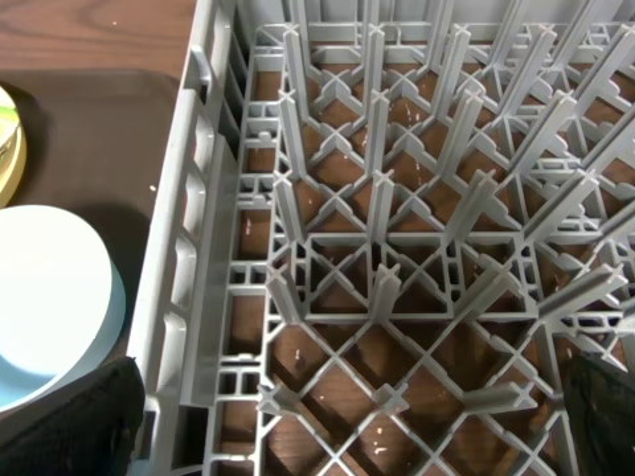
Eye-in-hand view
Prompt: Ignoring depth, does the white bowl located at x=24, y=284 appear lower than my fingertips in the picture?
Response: No.

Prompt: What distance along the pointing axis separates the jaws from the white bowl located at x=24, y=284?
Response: That'd be 167 millimeters.

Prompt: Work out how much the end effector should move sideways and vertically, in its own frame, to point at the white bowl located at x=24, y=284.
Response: Shift 212 millimeters to the left and 74 millimeters down.

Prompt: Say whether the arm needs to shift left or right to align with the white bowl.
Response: The white bowl? left.

